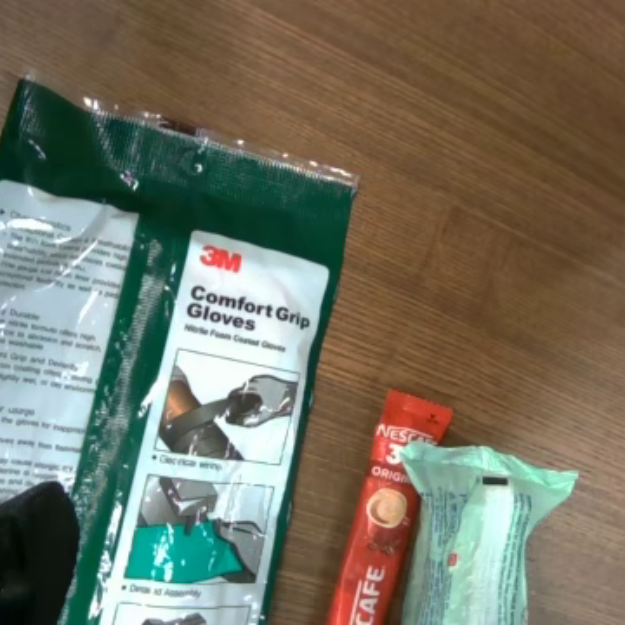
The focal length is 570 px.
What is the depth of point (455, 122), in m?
0.277
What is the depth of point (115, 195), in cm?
21.5
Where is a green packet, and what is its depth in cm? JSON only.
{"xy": [148, 280], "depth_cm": 21.2}
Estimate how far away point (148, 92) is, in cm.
23.0
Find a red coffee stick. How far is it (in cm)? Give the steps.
Position in the image: (414, 419)
Edges: (358, 506), (412, 523)
Size in the image = sqrt((412 - 358)^2 + (523 - 506)^2) = 57 px
Actual size ≈ 2.5 cm
Distance = focal length * actual size / size in the image = 570 * 2.5 / 57 = 25.0 cm
